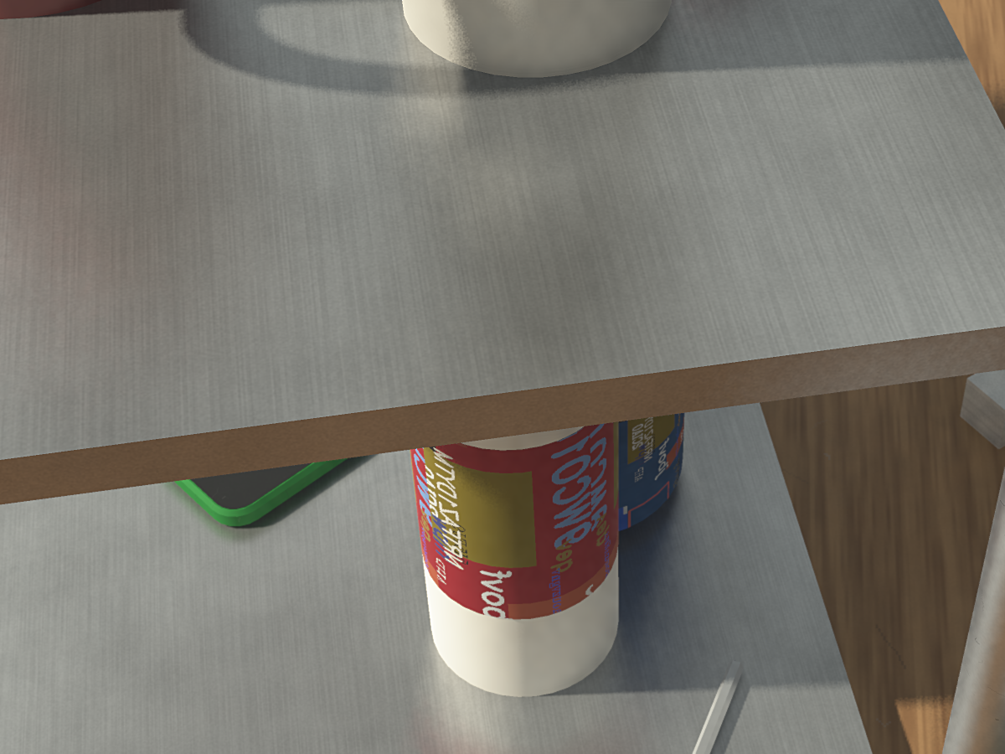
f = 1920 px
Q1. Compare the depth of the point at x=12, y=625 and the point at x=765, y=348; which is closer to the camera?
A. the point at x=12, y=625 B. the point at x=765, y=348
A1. B

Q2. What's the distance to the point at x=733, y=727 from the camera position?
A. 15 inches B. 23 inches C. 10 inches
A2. B

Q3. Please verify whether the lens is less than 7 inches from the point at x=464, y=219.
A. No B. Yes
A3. A

